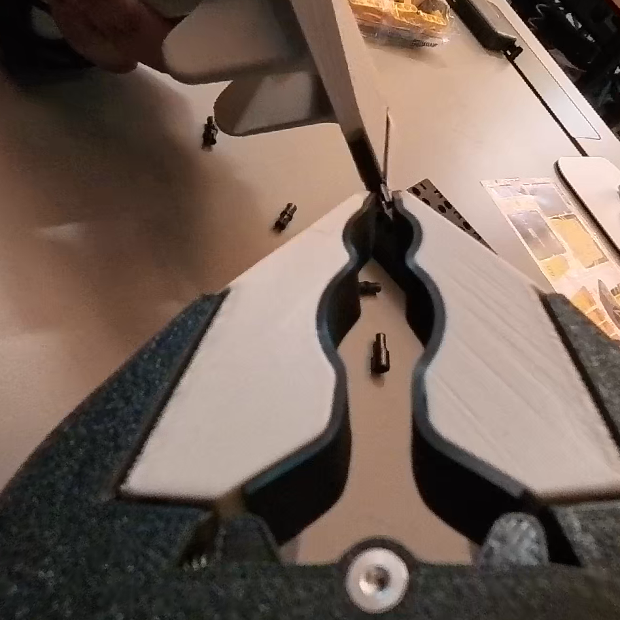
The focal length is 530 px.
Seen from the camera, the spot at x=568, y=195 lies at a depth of 17.7 inches.
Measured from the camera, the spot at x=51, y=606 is 2.5 inches away.
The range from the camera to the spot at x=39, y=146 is 8.2 inches.
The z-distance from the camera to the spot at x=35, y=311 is 7.1 inches.
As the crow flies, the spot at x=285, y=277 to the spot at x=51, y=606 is 2.3 inches.
